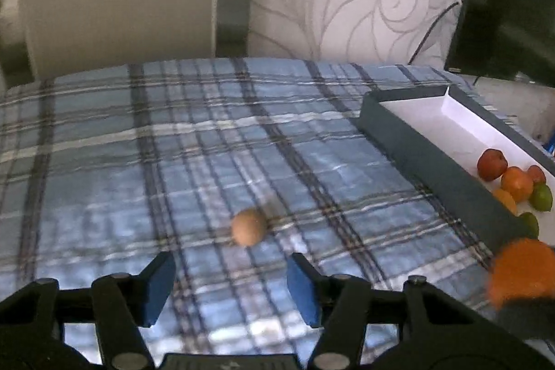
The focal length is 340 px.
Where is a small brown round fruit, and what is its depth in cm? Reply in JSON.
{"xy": [248, 224], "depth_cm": 22.5}
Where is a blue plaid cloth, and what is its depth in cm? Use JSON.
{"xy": [71, 179], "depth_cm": 27.6}
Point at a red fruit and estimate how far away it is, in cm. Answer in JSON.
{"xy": [492, 164], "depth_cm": 27.5}
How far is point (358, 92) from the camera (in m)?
0.434
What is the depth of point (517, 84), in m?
0.810
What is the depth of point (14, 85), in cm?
43.9
